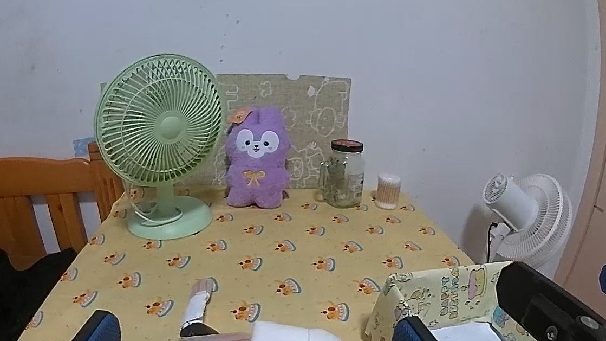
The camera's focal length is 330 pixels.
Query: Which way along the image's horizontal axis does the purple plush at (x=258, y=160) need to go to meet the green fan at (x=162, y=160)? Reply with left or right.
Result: left
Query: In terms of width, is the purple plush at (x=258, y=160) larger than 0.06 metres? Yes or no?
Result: yes
